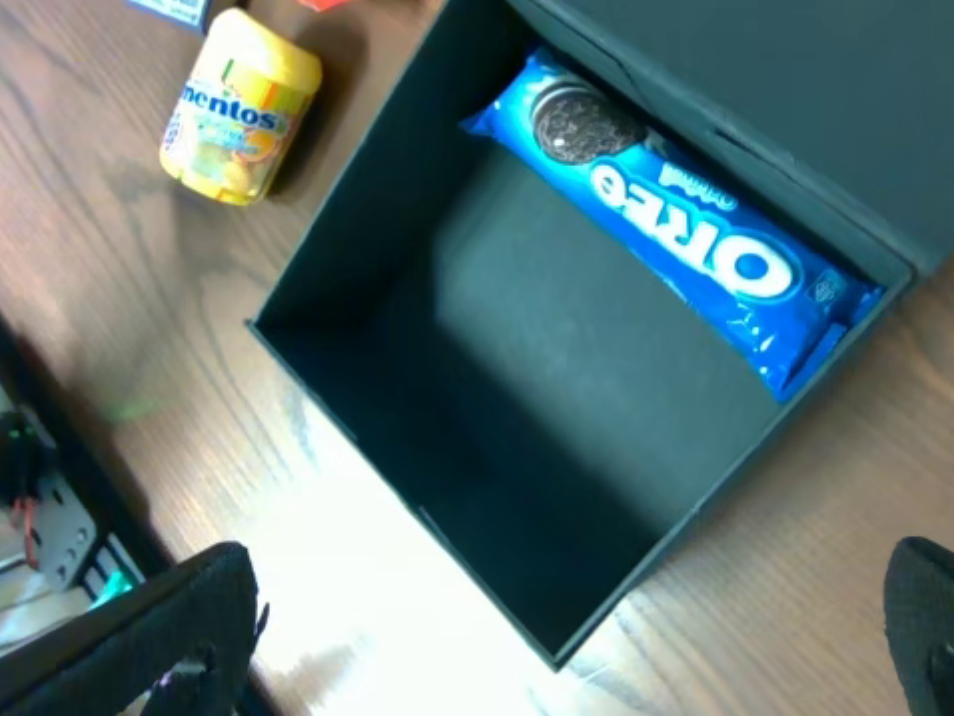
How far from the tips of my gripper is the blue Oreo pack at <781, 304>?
17.3 cm.
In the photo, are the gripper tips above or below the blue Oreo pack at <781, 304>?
Below.
